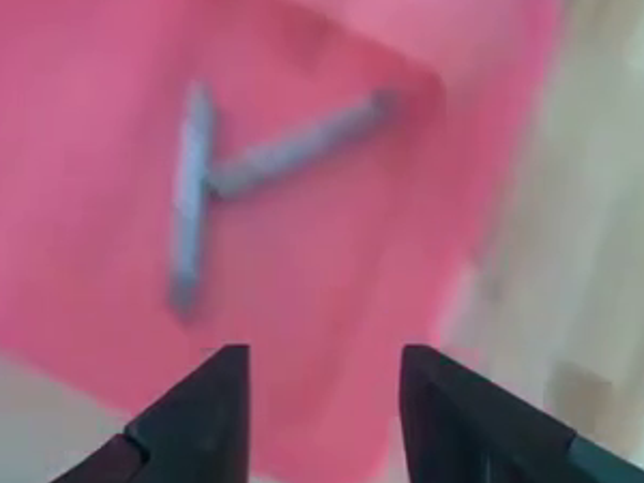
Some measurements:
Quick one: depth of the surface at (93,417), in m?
0.242
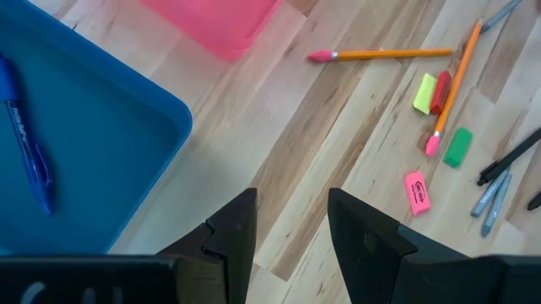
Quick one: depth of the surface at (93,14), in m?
0.248
